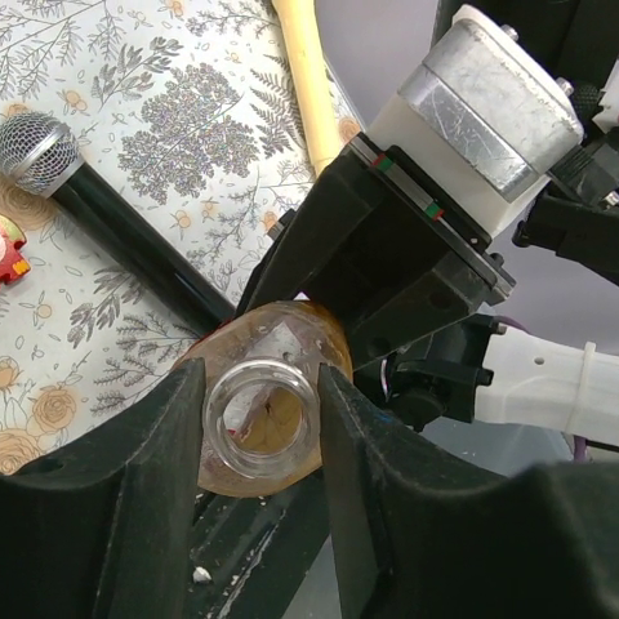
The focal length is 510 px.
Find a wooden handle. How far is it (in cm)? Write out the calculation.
Position in the image: (298, 22)
Edge pixels: (295, 87), (328, 80)
Apparent size = √((328 - 295)² + (87 - 80)²) = 34 px
True size ≈ 3.3 cm
Depth = focal length × true size / apparent size = 510 × 3.3 / 34 = 49.5 cm
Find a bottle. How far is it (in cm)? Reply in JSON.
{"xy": [265, 357], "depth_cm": 14.8}
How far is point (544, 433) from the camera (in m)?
0.76
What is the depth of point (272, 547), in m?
0.42
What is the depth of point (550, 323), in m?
0.68
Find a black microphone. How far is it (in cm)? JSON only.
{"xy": [35, 151], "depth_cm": 29.9}
